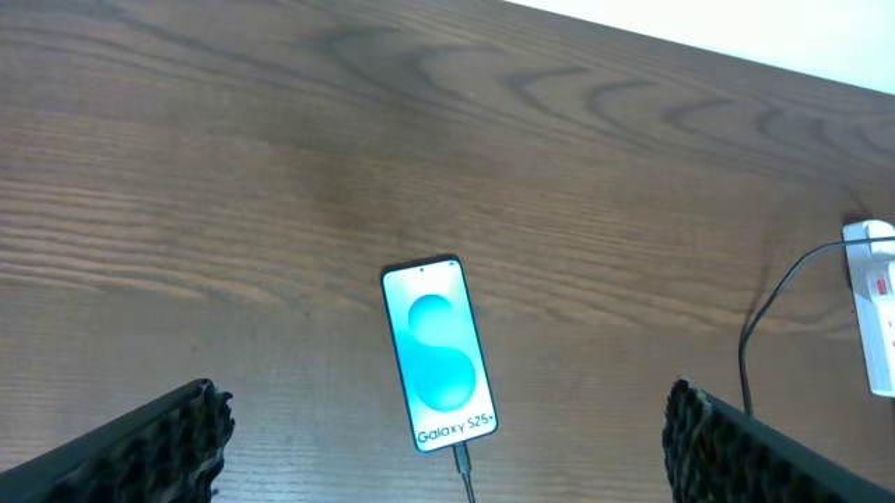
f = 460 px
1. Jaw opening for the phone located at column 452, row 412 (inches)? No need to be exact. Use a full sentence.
The phone located at column 452, row 412 has a width of 3 in.
